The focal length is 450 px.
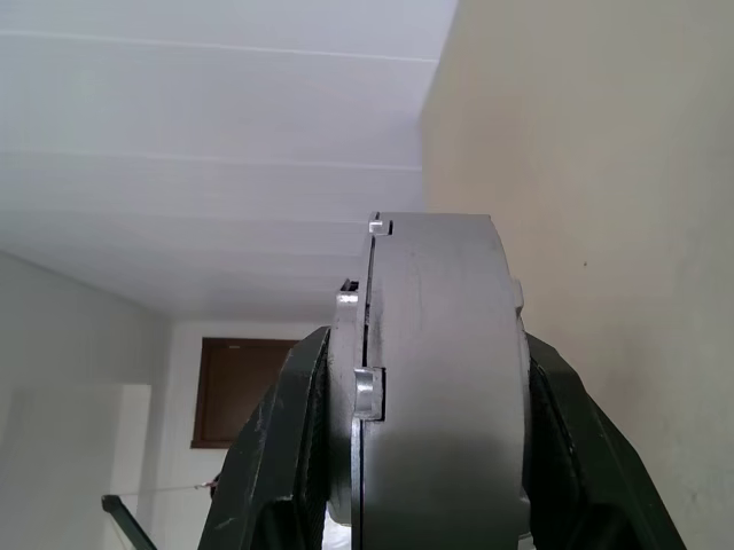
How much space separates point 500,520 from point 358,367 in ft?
0.099

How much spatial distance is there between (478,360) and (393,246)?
27 mm

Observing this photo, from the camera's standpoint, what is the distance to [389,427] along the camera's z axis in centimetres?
6.7

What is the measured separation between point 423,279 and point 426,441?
0.087ft

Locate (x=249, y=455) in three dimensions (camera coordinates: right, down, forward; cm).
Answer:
(-1.6, 2.5, 6.3)

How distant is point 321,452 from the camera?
2.86 inches

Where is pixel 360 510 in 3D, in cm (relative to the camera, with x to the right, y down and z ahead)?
(0.0, 3.5, 6.6)

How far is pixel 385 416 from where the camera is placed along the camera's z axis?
0.222 feet

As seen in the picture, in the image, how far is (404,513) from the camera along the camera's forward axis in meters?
0.065

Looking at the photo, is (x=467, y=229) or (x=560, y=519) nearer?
(x=560, y=519)

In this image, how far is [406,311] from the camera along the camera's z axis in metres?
0.074

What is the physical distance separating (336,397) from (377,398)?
0.034 feet

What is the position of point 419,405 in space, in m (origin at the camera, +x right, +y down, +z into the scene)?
(0.009, 0.020, 0.068)

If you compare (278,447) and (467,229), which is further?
(467,229)

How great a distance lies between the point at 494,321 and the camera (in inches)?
2.85

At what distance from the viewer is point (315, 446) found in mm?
68

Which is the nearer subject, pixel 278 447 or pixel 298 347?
pixel 278 447

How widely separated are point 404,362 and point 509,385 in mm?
16

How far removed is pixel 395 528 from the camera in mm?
65

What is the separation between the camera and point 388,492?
6.6 centimetres
